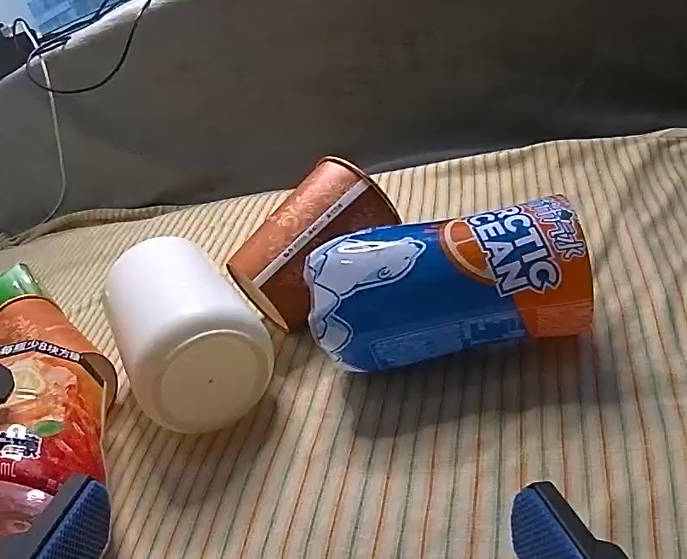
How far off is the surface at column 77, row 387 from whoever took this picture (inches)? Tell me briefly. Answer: It's roughly 9 inches from the lens.
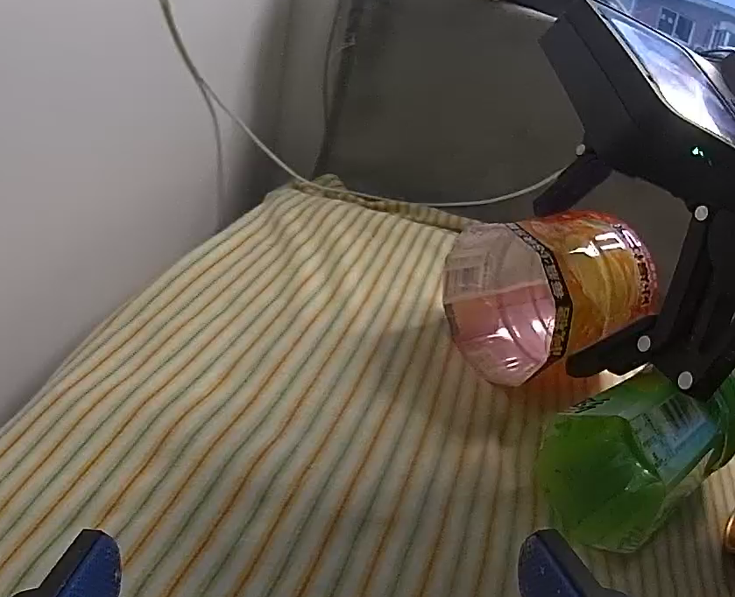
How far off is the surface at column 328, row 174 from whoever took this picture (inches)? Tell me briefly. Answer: It's roughly 19 inches from the lens.
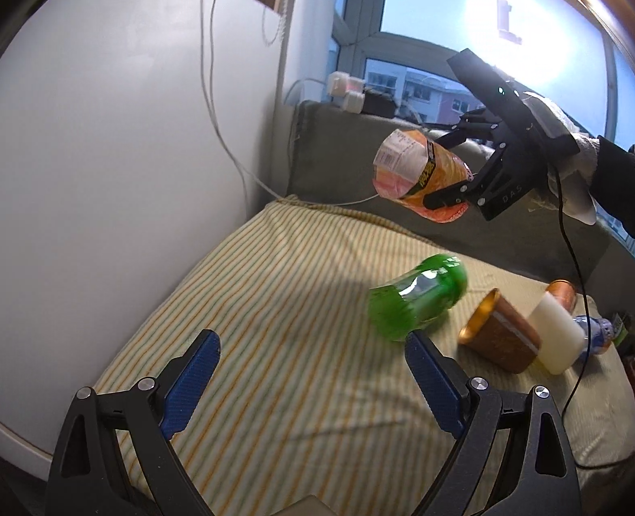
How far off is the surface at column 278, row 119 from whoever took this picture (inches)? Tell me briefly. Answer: It's roughly 18 inches from the lens.
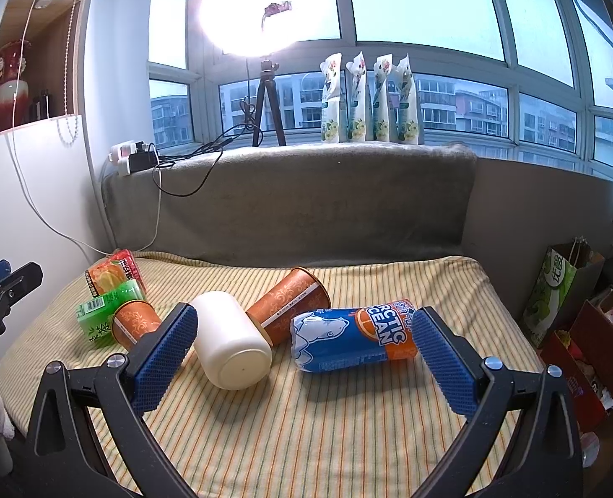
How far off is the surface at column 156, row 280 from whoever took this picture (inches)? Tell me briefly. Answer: It's roughly 17 inches from the lens.
